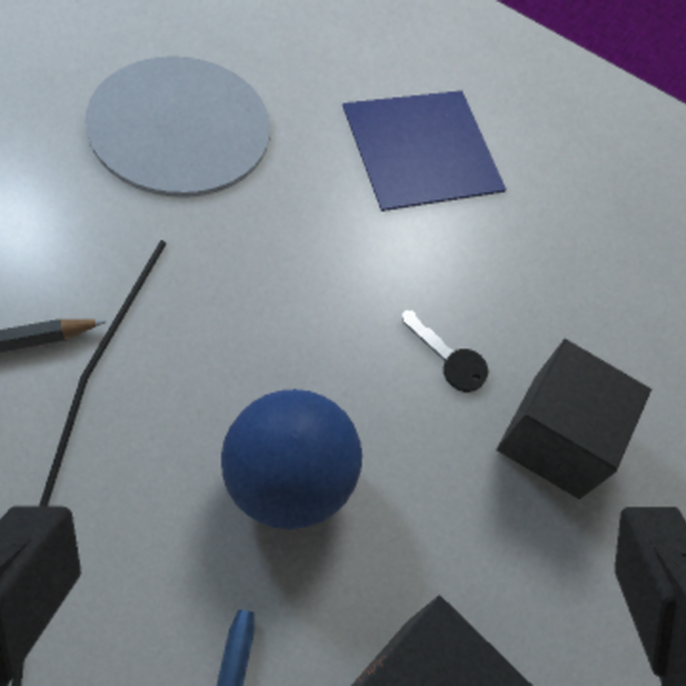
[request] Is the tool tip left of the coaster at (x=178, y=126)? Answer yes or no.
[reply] No.
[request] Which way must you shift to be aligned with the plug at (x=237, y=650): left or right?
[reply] Left.
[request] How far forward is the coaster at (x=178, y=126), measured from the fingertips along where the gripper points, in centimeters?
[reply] 30.3 cm.
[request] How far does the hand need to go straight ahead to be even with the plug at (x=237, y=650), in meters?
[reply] 0.123 m.
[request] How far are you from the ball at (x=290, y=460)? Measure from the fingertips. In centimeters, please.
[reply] 15.5 cm.
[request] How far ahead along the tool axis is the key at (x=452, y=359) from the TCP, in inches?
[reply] 9.2 in.
